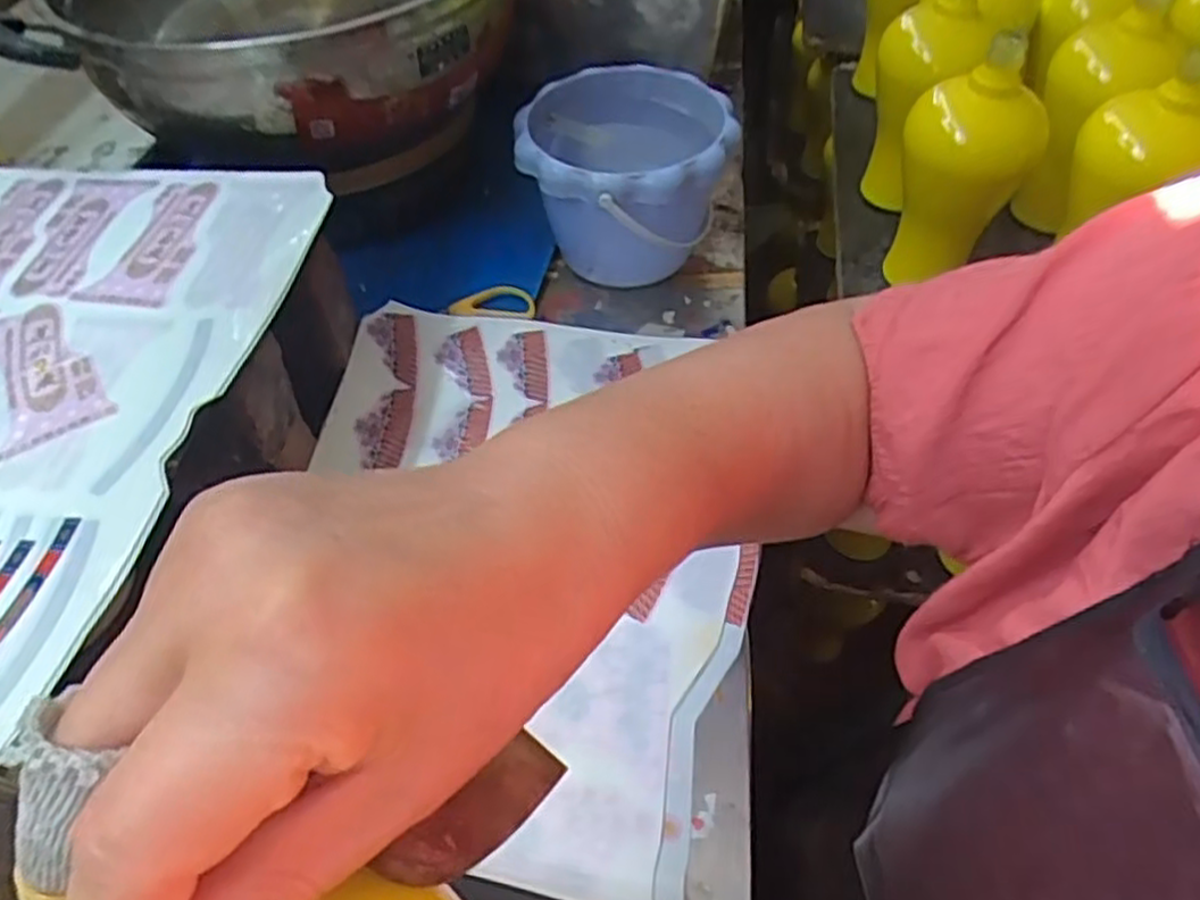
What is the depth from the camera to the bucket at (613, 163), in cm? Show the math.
Edges: (513, 137), (740, 137)
True span parallel to the image plane ≈ 17.0 cm
Span in pixels = 740 - 513 = 227 px
Focal length ≈ 800 px
Depth = focal length × true span / span in pixels = 800 × 17.0 / 227 = 59.9 cm
